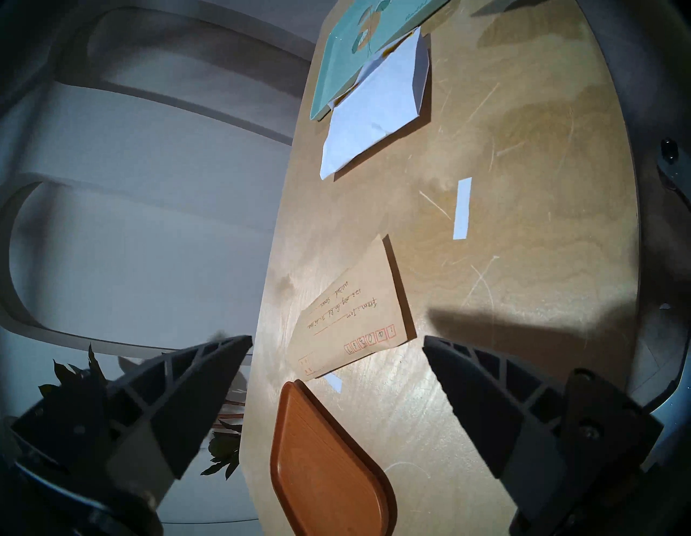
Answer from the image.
The distance between the lens and the spot at pixel x=346, y=40 is 17.6 inches.
Out of the spot at pixel x=188, y=214 and the tan envelope at x=351, y=312, closest to the camera is the tan envelope at x=351, y=312.
In camera coordinates, the spot at pixel x=400, y=411 has a depth of 7.6 inches.
Of the two, the spot at pixel x=585, y=236 and the spot at pixel x=519, y=200, the farther is the spot at pixel x=519, y=200.
Measured point to point, the tan envelope at x=351, y=312 and the spot at pixel x=216, y=267 are 57.7 inches apart.
In camera coordinates, the spot at pixel x=216, y=267 has a depth of 59.2 inches.
